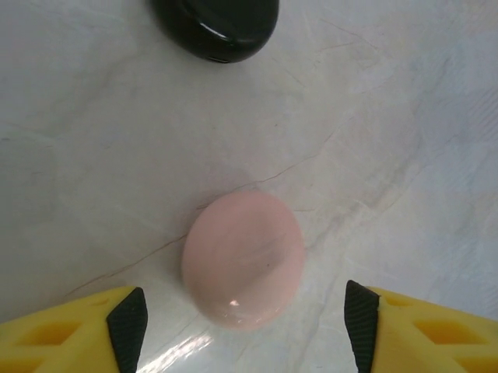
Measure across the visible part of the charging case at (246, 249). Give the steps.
Actual size ≈ 5.0 cm
Edge pixels: (221, 321), (266, 192)
Apparent size = √((266 - 221)² + (321 - 192)²) = 137 px
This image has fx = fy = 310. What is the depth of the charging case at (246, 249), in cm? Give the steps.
Distance = focal length × actual size / apparent size = 310 × 5.0 / 137 = 11.3 cm
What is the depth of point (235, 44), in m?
0.103
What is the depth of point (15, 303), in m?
0.079
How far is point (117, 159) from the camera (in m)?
0.095
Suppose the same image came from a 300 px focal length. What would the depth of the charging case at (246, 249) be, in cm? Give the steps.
Distance = focal length × actual size / apparent size = 300 × 5.0 / 137 = 10.9 cm
